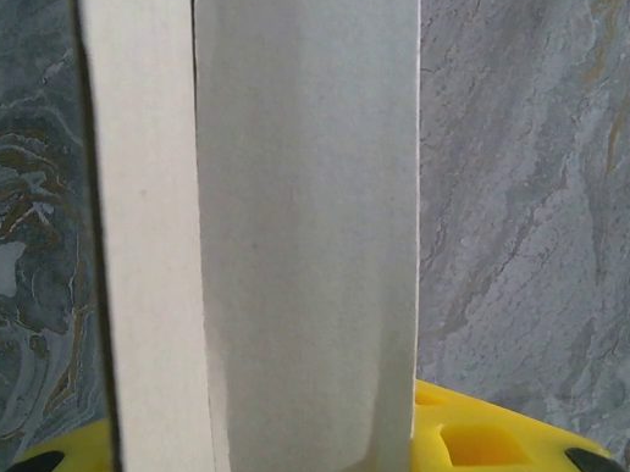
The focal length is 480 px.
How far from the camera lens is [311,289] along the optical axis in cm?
5.9

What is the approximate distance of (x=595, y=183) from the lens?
0.661 ft

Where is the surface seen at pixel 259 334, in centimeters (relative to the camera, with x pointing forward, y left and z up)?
(5.9, 0.7, -1.2)

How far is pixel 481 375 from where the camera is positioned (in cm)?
20.5

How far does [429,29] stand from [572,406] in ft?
0.56

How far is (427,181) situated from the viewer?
19.3 centimetres

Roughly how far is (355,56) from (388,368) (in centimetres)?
3.9

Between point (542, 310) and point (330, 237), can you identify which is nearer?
point (330, 237)

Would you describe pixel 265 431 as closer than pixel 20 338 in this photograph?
Yes

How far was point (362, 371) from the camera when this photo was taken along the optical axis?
61 mm

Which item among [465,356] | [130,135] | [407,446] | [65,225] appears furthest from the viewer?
[465,356]

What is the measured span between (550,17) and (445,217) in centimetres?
9.1

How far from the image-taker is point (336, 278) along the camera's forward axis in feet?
0.19

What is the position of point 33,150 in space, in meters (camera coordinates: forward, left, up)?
(0.175, 0.105, 0.032)

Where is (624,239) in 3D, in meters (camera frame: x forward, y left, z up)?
(0.206, -0.132, -0.002)

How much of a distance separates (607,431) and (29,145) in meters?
0.27

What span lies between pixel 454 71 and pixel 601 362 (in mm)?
141

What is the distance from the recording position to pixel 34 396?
0.18 m

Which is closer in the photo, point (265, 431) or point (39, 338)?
point (265, 431)

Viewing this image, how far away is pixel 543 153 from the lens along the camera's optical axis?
19.7 centimetres

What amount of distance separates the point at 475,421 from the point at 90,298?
158 millimetres

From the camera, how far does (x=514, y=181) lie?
19.7 cm

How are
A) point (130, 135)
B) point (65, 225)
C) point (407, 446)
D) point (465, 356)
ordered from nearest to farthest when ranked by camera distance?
point (130, 135), point (407, 446), point (65, 225), point (465, 356)
